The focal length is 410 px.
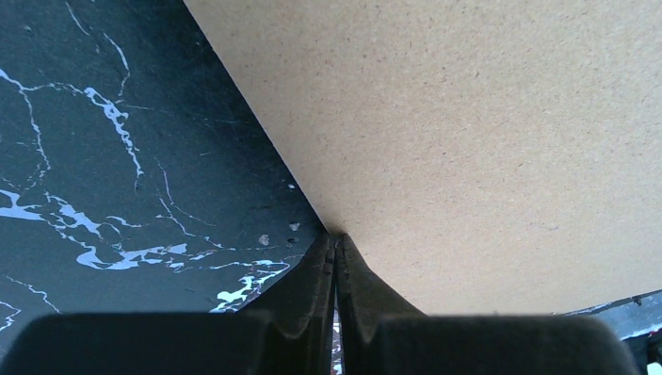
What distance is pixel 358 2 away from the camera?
0.08 metres

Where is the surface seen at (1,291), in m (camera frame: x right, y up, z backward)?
(-0.101, -0.032, -0.126)

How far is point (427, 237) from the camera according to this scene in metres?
0.16

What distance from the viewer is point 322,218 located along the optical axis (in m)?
0.13

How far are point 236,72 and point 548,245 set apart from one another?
6.67 inches

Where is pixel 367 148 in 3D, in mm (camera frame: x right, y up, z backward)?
(10, 10, -109)

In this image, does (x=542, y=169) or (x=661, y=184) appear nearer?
(x=542, y=169)

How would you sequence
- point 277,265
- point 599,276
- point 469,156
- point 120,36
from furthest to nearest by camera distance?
point 599,276
point 277,265
point 469,156
point 120,36

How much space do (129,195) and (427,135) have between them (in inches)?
3.15

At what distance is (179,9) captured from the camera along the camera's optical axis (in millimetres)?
71

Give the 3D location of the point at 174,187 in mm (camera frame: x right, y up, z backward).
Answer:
(-41, 0, -108)

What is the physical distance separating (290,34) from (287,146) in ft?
0.10

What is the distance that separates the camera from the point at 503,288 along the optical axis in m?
0.23

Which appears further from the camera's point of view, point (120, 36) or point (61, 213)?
point (61, 213)

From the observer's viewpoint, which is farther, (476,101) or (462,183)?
(462,183)

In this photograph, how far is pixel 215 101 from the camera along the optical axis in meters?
0.09

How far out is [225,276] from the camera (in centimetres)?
15.4

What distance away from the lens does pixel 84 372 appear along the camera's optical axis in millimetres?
31

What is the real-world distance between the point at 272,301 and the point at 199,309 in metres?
0.10

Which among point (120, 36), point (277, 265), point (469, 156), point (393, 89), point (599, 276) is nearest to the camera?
point (120, 36)

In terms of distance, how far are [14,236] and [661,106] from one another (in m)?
0.19

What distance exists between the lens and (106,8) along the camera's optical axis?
6.8 centimetres

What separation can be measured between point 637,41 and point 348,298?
0.09 meters
